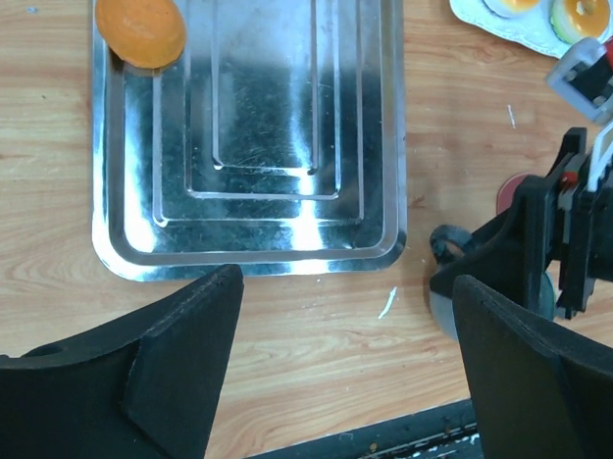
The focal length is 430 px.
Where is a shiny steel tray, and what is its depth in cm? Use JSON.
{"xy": [250, 139], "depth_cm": 35.6}
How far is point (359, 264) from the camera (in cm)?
38.1
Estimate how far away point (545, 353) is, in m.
0.080
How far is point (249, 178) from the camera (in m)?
0.355
